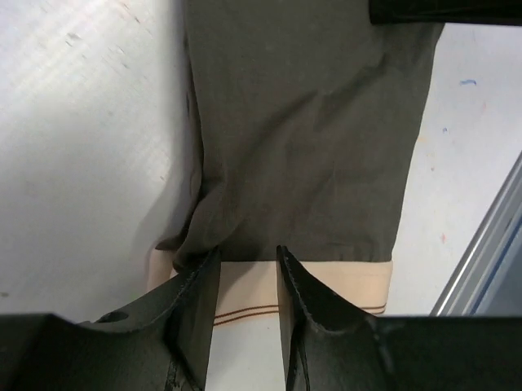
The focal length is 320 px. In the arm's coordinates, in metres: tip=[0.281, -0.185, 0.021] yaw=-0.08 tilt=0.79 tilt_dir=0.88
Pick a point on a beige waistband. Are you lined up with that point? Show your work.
Beige waistband: at (247, 296)
Spot straight below the gripper: (238, 243)
Error right in the picture ≈ 0.004 m
Error up in the picture ≈ -0.031 m
Picture right, in the arm's axes = (cos(yaw), sin(yaw)) = (cos(-0.08), sin(-0.08)) = (0.997, -0.080)
Picture up, in the arm's axes = (-sin(yaw), cos(yaw)) = (0.080, 0.997)
Move = error right × picture right + error up × picture up = 0.004 × (0.997, -0.080) + (-0.031) × (0.080, 0.997) = (0.002, -0.031) m
New position = tip + move = (0.281, -0.185) + (0.002, -0.031) = (0.283, -0.216) m
Length of the move = √(0.002² + (-0.031)²) = 0.031 m
Lined up (within 0.02 m)? 0.031 ≥ 0.02, so no
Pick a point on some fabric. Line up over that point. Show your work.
Fabric: at (308, 99)
Spot straight below the gripper: (238, 243)
Error right in the picture ≈ 0.040 m
Error up in the picture ≈ 0.070 m
Picture right, in the arm's axes = (cos(yaw), sin(yaw)) = (cos(-0.08), sin(-0.08)) = (0.997, -0.080)
Picture up, in the arm's axes = (-sin(yaw), cos(yaw)) = (0.080, 0.997)
Move = error right × picture right + error up × picture up = 0.040 × (0.997, -0.080) + 0.070 × (0.080, 0.997) = (0.045, 0.067) m
New position = tip + move = (0.281, -0.185) + (0.045, 0.067) = (0.326, -0.118) m
Length of the move = √(0.045² + 0.067²) = 0.081 m
Lined up already (within 0.02 m)? 0.081 ≥ 0.02, so no
